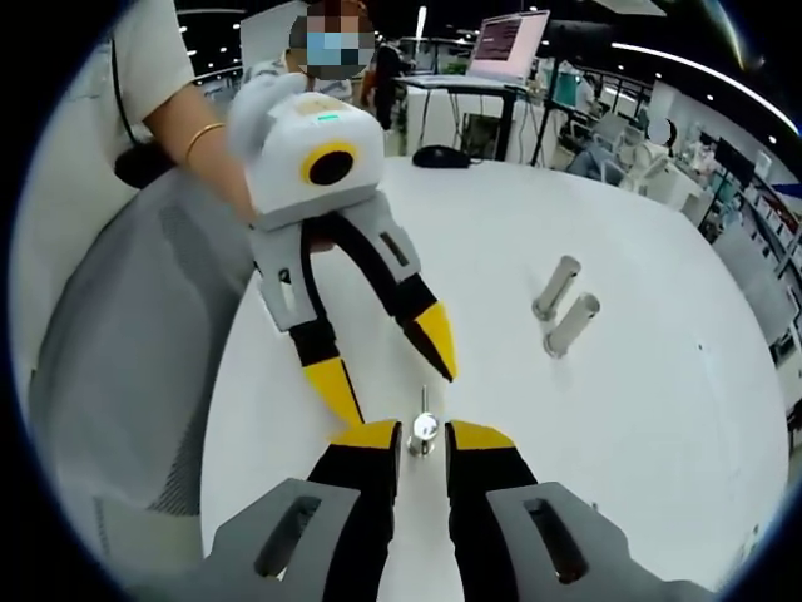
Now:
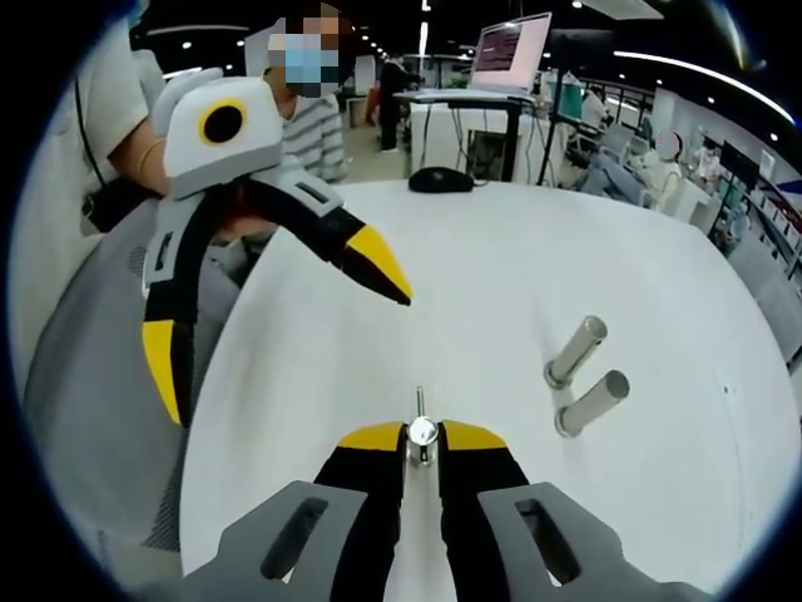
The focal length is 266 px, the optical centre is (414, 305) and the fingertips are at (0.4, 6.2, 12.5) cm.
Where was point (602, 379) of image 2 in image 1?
[577, 300]
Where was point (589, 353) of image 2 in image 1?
[568, 285]
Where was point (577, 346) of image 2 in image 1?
[557, 280]
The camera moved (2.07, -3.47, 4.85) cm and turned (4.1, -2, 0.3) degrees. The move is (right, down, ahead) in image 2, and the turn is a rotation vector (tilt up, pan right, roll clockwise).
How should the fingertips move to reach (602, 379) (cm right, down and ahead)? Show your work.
In image 1: (577, 300)
Lens distortion: too large to triangulate
Depth by eye ≈ 12.0 cm
Right of the camera ≈ 10.7 cm
Down from the camera ≈ 4.2 cm
Offset = (right, down, depth) - fingertips = (10.7, 4.2, 12.0) - (0.4, 6.2, 12.5) = (10.3, -2.0, -0.5) cm
Would closing now pinch that exact spot? no
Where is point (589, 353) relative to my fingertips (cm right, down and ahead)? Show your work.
In image 1: (568, 285)
Lens distortion: too large to triangulate
Depth by eye ≈ 14.7 cm
Right of the camera ≈ 11.6 cm
Down from the camera ≈ 3.1 cm
Offset = (right, down, depth) - fingertips = (11.6, 3.1, 14.7) - (0.4, 6.2, 12.5) = (11.2, -3.1, 2.2) cm
Would closing now pinch that exact spot? no
